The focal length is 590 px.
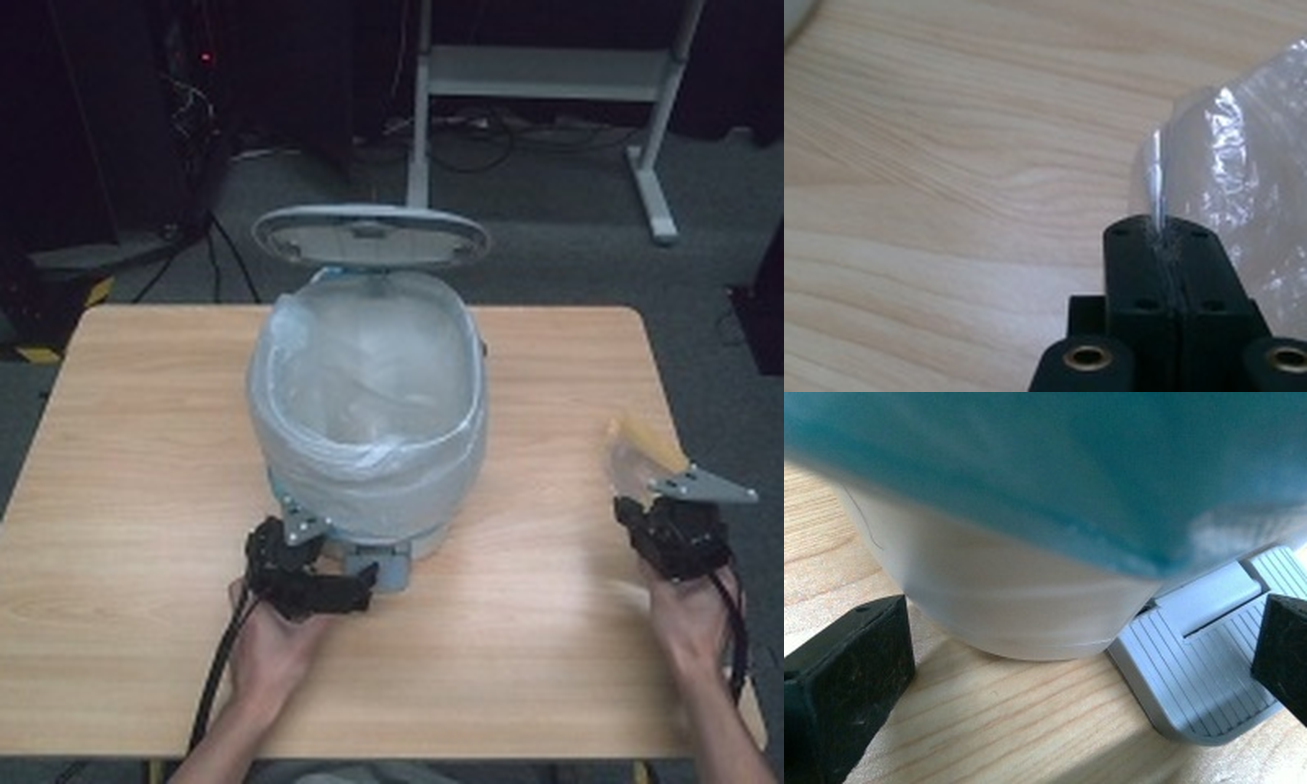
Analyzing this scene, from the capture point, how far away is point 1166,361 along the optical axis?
81 millimetres

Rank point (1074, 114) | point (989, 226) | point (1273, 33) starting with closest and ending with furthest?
point (989, 226), point (1074, 114), point (1273, 33)

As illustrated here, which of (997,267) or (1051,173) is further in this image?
(1051,173)

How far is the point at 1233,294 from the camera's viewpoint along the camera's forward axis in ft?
0.278

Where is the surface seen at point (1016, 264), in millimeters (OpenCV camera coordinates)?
(-9, 21, 177)

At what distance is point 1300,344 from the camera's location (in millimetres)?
74

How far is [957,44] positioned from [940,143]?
5.3 cm

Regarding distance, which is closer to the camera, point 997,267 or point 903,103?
point 997,267

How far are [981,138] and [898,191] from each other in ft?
0.112

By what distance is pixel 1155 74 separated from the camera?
22.5 centimetres

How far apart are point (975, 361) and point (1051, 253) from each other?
40 millimetres

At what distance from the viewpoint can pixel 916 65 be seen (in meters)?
0.236

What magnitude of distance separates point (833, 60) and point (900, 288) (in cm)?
11.1

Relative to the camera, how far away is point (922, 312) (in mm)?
170

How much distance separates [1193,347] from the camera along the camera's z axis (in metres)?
0.079

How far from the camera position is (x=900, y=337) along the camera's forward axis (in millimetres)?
165

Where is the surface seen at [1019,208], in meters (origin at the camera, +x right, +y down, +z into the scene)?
(-0.008, 0.004, 0.190)

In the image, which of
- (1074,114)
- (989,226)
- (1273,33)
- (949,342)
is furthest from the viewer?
(1273,33)

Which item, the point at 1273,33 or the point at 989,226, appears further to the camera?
the point at 1273,33

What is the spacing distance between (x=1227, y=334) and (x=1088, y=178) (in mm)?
120

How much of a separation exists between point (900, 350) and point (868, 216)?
50mm

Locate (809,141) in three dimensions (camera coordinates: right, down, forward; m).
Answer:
(-0.082, -0.019, 0.215)

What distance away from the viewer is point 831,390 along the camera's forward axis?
0.157 metres
